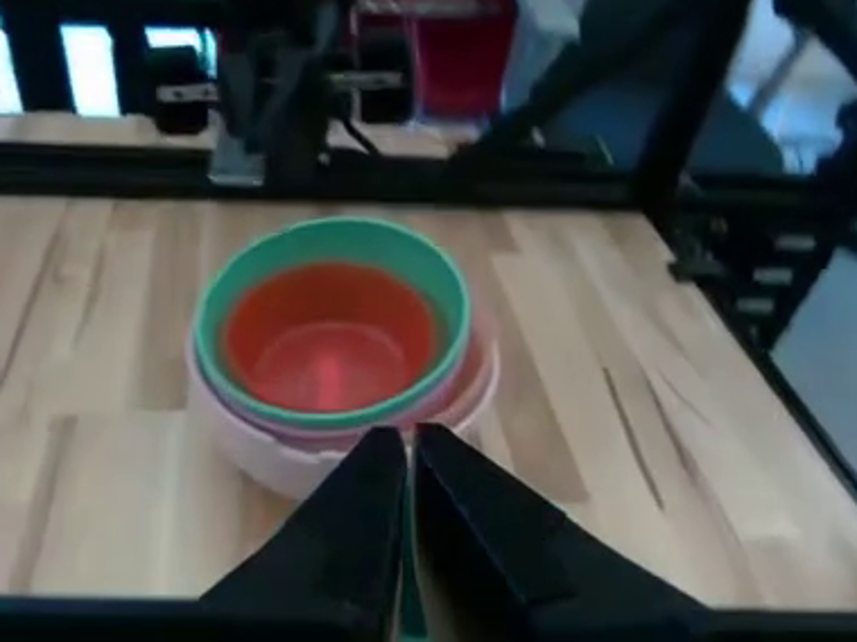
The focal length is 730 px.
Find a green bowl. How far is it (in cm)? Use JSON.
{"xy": [358, 240], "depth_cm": 45.4}
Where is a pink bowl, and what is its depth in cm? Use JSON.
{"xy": [288, 466], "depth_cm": 38.0}
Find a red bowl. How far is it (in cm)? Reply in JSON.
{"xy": [329, 342], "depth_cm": 46.9}
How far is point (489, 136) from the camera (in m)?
0.721
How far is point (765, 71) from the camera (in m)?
1.798
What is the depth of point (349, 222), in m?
0.452
